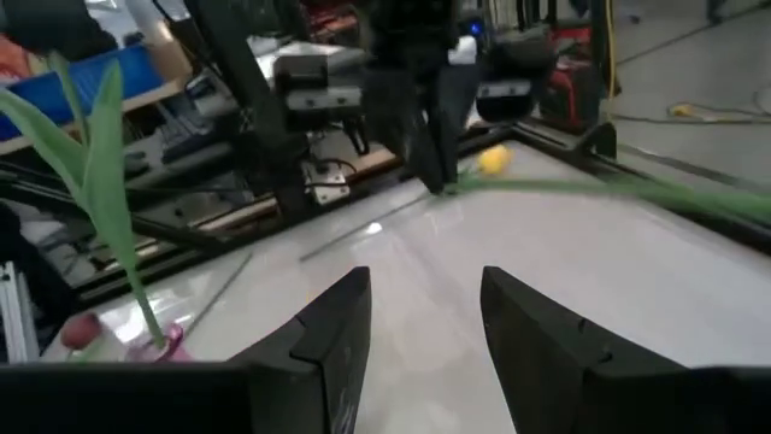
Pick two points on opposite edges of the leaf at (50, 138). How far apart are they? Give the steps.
True size ≈ 1.6 cm
Edge pixels: (36, 151), (60, 130)
Size in pixels = sqrt((60 - 36)^2 + (151 - 130)^2) = 32 px
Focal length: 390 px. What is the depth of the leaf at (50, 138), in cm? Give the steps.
Depth = focal length * true size / size in pixels = 390 * 1.6 / 32 = 19.5 cm
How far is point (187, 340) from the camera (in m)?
0.443
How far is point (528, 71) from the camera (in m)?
0.269
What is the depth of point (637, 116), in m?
2.504
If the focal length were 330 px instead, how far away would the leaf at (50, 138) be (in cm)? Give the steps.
Depth = focal length * true size / size in pixels = 330 * 1.6 / 32 = 16.5 cm
